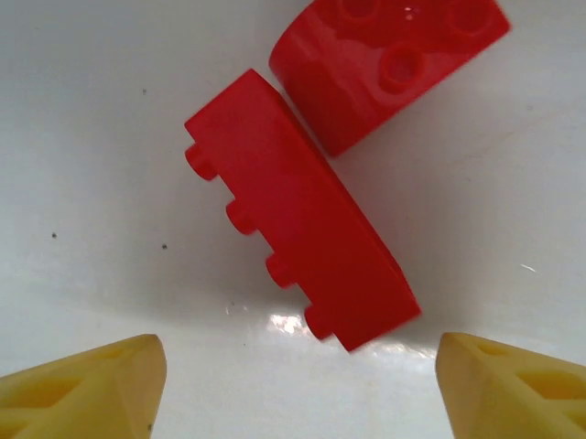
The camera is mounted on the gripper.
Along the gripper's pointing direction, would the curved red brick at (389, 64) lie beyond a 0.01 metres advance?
yes
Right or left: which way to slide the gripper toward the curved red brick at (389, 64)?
right
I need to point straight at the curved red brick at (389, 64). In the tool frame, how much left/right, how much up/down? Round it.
right: 2 centimetres and up: 7 centimetres
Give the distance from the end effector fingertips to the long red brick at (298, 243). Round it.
approx. 3 centimetres
